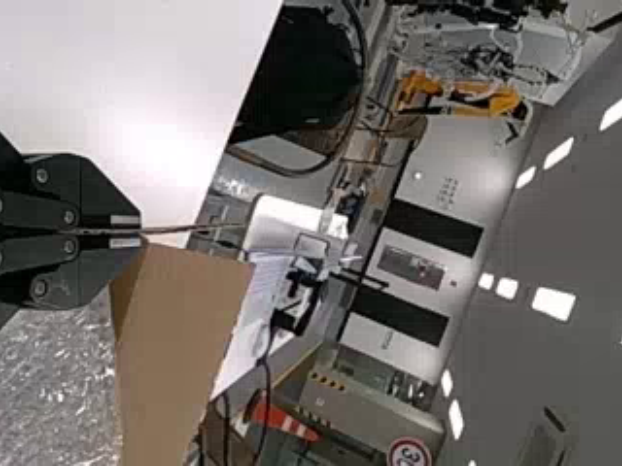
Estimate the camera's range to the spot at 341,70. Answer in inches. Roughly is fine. 45 inches.
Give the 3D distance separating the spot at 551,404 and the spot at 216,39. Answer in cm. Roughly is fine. 451 centimetres.
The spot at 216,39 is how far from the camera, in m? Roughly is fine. 0.46 metres.
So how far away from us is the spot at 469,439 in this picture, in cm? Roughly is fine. 588 centimetres.
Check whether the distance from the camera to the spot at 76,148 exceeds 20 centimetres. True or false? True.
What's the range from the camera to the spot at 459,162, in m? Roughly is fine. 9.21 metres.
